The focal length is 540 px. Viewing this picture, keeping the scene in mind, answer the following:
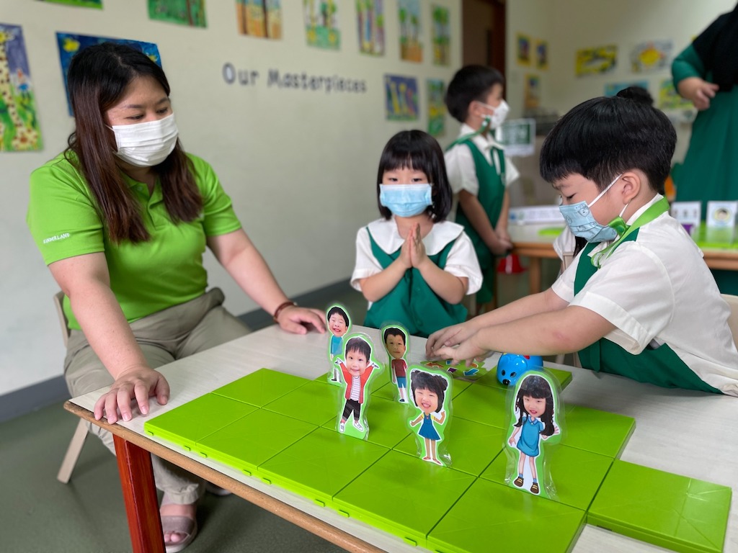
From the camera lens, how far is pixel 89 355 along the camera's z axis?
4.58 ft

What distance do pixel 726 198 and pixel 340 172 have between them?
7.50 feet

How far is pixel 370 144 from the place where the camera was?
4.00 m

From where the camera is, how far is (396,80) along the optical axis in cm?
418

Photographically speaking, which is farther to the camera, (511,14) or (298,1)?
(511,14)

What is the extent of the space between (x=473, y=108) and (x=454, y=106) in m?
0.12

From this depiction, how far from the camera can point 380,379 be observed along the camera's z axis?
1.07m

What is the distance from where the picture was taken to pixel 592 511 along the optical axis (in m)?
0.64

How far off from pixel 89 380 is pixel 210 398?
1.48 feet

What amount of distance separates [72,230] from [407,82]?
3525mm

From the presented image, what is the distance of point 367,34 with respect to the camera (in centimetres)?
387

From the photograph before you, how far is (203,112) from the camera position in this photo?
113 inches

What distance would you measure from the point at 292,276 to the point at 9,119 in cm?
178

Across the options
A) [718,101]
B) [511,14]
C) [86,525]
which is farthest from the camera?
[511,14]

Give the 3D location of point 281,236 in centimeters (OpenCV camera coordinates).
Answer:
(-55, -25, 341)

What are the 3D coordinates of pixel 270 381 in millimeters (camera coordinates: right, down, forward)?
(-196, 210, 1083)

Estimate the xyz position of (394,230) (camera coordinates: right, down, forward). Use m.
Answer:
(0.08, -0.14, 1.67)

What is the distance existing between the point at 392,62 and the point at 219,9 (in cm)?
161

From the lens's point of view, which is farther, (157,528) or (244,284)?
(244,284)

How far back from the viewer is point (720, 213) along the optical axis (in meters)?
2.15

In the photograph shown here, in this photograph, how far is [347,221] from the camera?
3.91 metres

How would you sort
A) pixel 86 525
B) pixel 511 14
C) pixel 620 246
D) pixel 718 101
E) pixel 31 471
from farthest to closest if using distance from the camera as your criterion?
pixel 511 14 > pixel 718 101 > pixel 31 471 > pixel 86 525 > pixel 620 246
